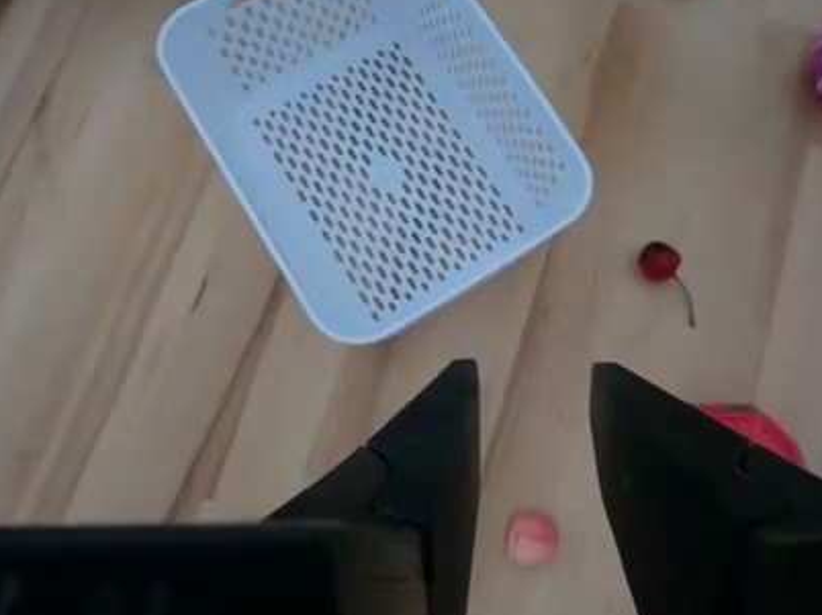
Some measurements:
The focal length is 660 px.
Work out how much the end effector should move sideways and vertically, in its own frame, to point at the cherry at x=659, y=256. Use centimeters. It's 9.4cm to the right and 5.8cm down.
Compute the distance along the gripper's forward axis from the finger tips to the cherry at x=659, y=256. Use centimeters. I'd say 26.5cm.
